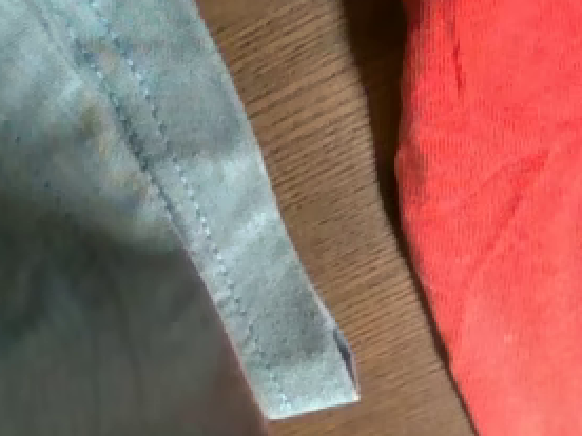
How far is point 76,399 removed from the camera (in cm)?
13.6

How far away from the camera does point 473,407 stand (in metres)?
0.194

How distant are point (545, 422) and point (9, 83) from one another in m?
0.172

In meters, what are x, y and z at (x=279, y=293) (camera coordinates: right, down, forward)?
(-0.003, 0.016, 0.142)

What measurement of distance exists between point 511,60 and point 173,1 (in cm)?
6.4

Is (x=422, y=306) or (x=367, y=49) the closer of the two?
(x=367, y=49)

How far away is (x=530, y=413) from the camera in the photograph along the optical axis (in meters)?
0.199

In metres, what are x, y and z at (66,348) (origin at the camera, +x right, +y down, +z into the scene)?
(-0.045, 0.026, 0.136)

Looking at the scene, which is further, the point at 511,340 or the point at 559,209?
the point at 511,340

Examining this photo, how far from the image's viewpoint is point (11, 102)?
0.121m

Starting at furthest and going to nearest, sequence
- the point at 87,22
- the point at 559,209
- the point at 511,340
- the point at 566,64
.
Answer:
the point at 511,340 > the point at 559,209 > the point at 566,64 > the point at 87,22

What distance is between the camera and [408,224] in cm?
15.4

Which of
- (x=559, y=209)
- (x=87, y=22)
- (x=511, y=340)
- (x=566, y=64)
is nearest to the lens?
(x=87, y=22)

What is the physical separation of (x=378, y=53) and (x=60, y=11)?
6.2 centimetres

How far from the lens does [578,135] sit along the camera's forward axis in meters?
0.149

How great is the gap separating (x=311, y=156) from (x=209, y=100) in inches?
1.23

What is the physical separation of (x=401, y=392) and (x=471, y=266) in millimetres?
49

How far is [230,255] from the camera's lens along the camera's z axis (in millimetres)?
137

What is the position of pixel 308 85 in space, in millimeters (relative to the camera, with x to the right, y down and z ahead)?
(3, -27, 140)

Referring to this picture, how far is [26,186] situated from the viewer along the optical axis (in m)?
0.129

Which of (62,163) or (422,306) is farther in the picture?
(422,306)

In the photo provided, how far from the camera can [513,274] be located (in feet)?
0.546

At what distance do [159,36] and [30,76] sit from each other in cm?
2.4
